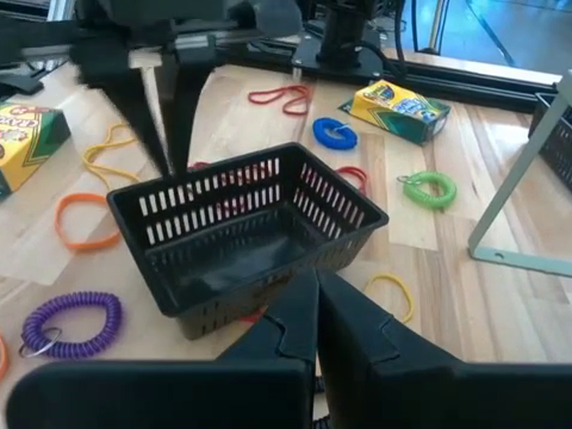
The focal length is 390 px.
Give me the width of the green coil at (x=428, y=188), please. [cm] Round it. 5 centimeters
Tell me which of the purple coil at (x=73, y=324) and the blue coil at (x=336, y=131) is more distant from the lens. the blue coil
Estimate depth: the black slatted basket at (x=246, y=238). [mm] 309 millimeters
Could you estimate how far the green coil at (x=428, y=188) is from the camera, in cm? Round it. 38 centimeters
